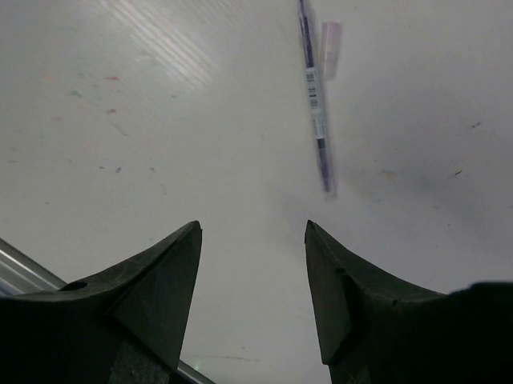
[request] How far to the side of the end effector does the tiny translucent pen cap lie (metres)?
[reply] Right: 0.049 metres.
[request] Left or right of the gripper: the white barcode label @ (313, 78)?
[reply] Right.
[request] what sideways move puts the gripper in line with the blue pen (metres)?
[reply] Right: 0.045 metres.
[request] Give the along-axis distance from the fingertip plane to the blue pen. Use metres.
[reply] 0.099 metres.
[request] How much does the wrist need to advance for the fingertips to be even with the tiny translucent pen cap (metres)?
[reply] 0.124 metres.
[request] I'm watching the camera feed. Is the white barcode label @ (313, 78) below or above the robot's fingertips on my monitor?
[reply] Above.
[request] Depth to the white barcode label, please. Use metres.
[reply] 0.212 metres.
